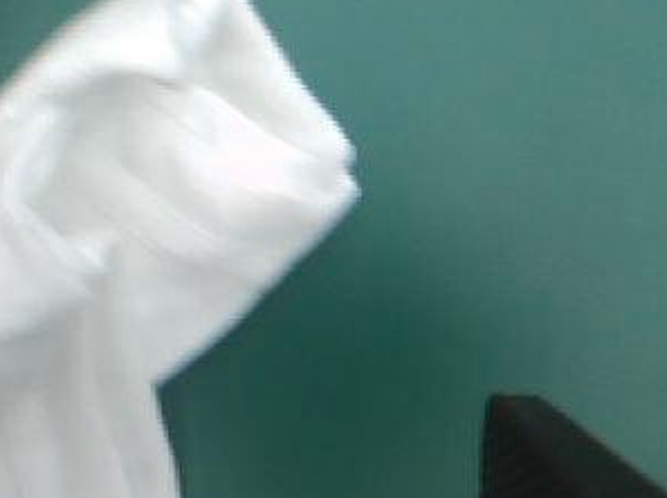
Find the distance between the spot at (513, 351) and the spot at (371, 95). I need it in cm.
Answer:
About 5.0 cm, straight-line.
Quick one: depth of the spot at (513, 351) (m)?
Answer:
0.196 m, roughly.
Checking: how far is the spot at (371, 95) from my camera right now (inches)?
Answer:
Close to 7.5 in.
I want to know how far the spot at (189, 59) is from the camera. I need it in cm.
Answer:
I'd estimate 18.6 cm.
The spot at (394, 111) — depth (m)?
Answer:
Roughly 0.192 m.
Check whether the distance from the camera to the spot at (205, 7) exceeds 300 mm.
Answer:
no
